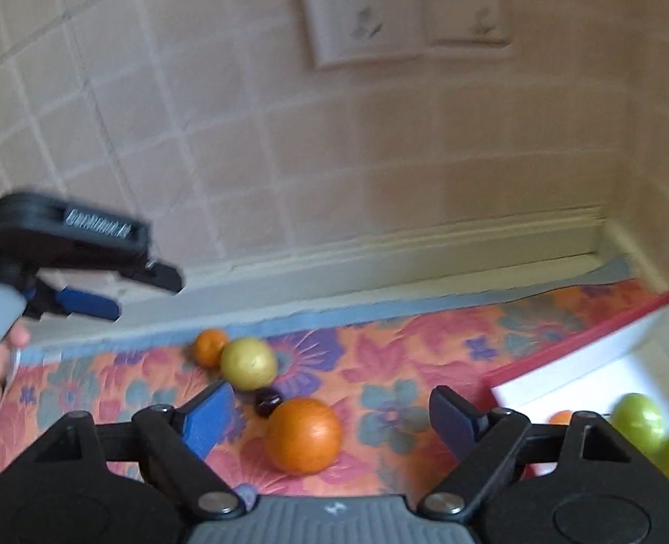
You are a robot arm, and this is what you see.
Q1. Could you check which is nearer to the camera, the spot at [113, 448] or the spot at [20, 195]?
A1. spot at [113, 448]

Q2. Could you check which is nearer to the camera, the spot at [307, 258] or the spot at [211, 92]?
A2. spot at [211, 92]

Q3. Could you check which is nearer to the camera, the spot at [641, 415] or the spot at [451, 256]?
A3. spot at [641, 415]

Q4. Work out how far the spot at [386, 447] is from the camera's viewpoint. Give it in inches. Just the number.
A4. 10.3

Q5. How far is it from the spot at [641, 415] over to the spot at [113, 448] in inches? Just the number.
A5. 11.4

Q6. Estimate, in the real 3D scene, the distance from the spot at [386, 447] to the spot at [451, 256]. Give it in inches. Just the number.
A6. 8.4

